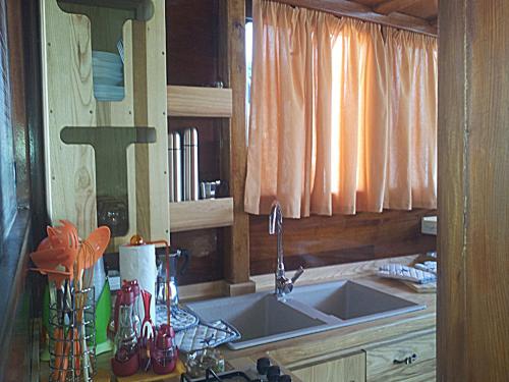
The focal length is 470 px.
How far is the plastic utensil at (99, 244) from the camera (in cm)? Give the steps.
Edges: (110, 230), (89, 258)
Physical size across the line of sight ≈ 8.8 cm
Apparent size = √((110 - 89)² + (258 - 230)²) = 35 px
Distance from the camera = focal length × physical size / apparent size = 470 × 8.8 / 35 = 118.2 cm
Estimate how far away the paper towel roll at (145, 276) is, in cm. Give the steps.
Edges: (139, 244), (142, 319)
Physical size across the line of sight ≈ 21.7 cm
Apparent size = √((142 - 139)² + (319 - 244)²) = 75 px
Distance from the camera = focal length × physical size / apparent size = 470 × 21.7 / 75 = 136.0 cm
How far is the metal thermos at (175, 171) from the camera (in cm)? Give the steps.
Edges: (174, 131), (176, 202)
Physical size across the line of sight ≈ 27.7 cm
Apparent size = √((176 - 174)² + (202 - 131)²) = 71 px
Distance from the camera = focal length × physical size / apparent size = 470 × 27.7 / 71 = 183.4 cm
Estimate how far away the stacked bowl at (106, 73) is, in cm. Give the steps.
Edges: (106, 51), (108, 101)
Physical size across the line of sight ≈ 15.9 cm
Apparent size = √((108 - 106)² + (101 - 51)²) = 50 px
Distance from the camera = focal length × physical size / apparent size = 470 × 15.9 / 50 = 149.5 cm
